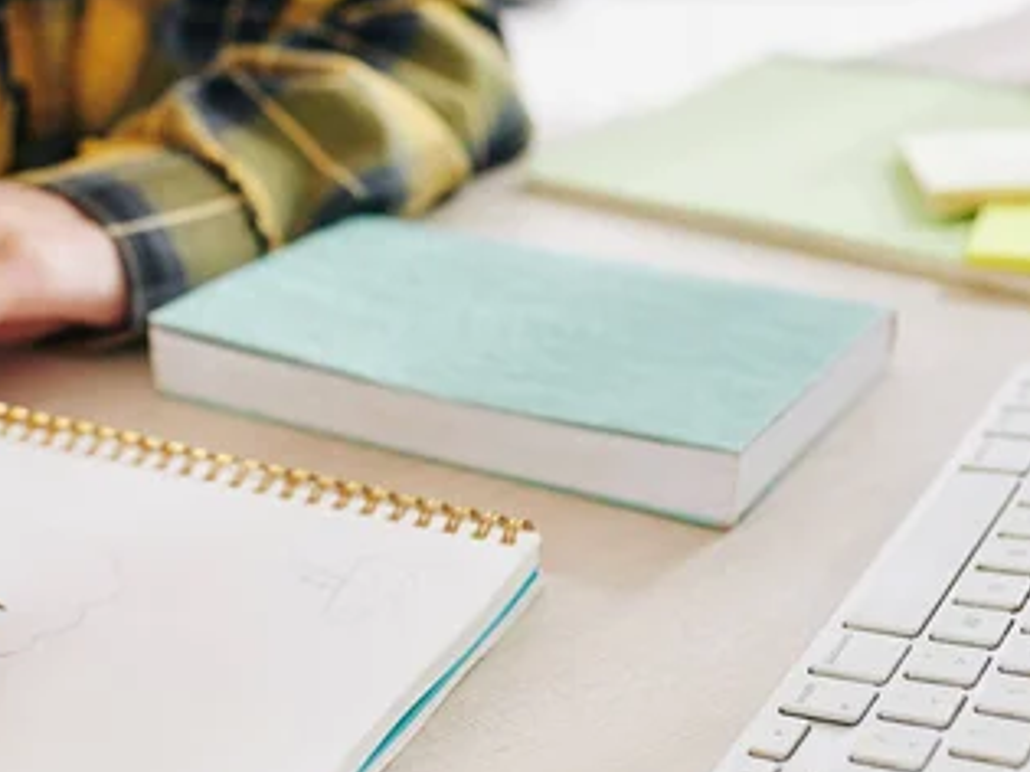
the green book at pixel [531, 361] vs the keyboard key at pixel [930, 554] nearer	keyboard key
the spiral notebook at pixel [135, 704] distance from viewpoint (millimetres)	737
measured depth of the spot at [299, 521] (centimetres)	82.5
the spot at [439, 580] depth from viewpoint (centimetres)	78.3
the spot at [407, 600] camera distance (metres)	0.775
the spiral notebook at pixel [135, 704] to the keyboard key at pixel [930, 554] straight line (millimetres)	231
